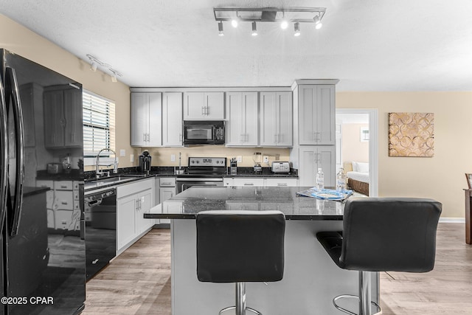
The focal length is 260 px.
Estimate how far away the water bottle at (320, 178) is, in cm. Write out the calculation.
Opposite edges: (320, 167), (320, 189)
Actual size ≈ 18.7 cm
Size in pixels = 189 - 167 = 22 px
Depth = focal length × actual size / size in pixels = 260 × 18.7 / 22 = 221.0 cm
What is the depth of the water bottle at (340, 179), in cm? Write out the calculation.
Opposite edges: (341, 167), (341, 190)
Actual size ≈ 18.6 cm
Size in pixels = 190 - 167 = 23 px
Depth = focal length × actual size / size in pixels = 260 × 18.6 / 23 = 210.3 cm
